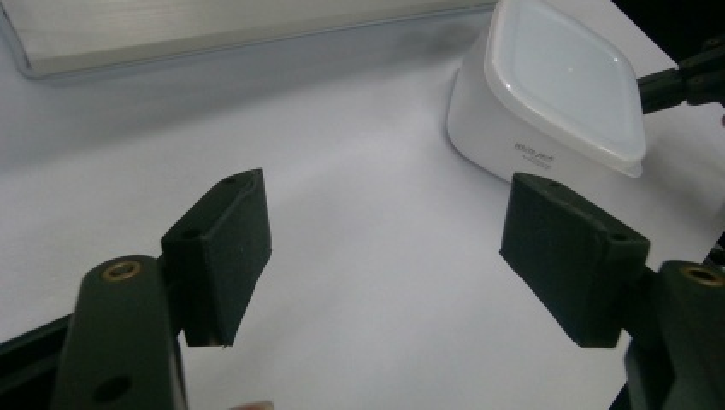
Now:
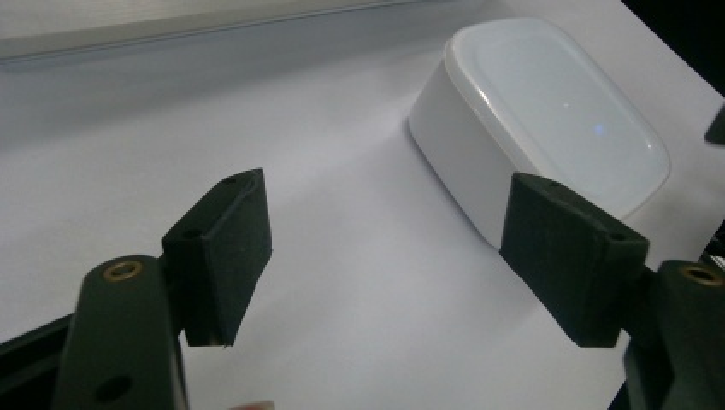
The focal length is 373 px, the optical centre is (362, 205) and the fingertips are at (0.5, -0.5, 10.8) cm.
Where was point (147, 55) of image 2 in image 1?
[180, 69]
